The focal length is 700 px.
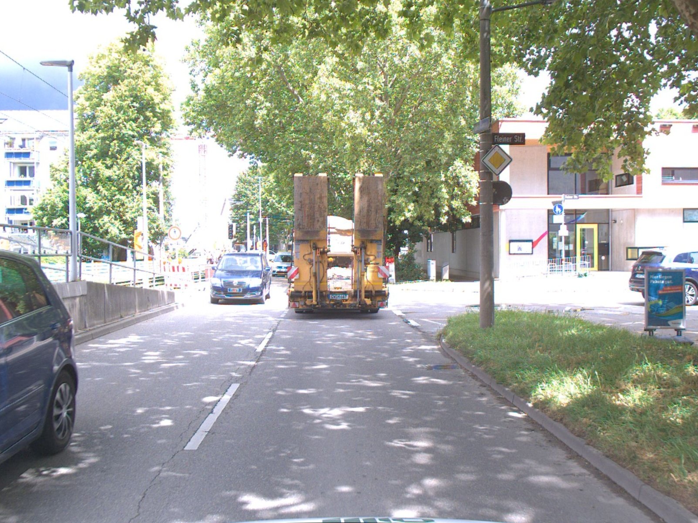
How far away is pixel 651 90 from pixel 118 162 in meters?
49.1

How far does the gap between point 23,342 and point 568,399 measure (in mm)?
4676

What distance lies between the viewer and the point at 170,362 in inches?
402

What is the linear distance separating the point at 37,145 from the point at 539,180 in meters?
54.8

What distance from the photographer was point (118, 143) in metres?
54.9

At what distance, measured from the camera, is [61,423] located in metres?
5.60

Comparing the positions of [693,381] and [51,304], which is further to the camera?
[693,381]

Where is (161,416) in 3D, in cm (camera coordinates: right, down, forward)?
(-183, 144, 687)

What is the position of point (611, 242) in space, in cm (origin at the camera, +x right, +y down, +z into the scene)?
(1491, -102, 4010)

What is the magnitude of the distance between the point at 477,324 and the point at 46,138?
7182 cm

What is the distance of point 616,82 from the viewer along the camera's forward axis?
39.9ft

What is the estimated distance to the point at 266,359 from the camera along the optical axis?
10731 millimetres

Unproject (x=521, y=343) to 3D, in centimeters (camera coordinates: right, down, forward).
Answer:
(238, 108, 976)

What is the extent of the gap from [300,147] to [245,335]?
3019 centimetres

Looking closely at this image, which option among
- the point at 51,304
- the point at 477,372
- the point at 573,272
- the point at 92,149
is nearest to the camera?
the point at 51,304

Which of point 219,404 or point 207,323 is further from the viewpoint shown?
point 207,323

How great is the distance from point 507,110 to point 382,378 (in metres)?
30.7

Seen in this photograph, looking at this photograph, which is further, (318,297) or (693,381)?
(318,297)

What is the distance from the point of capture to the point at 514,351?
9.30 meters

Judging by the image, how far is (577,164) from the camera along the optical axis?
48.6 ft

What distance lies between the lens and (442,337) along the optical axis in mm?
13400

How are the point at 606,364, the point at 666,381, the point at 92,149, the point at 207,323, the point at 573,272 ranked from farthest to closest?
the point at 92,149
the point at 573,272
the point at 207,323
the point at 606,364
the point at 666,381

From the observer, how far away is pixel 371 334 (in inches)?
563
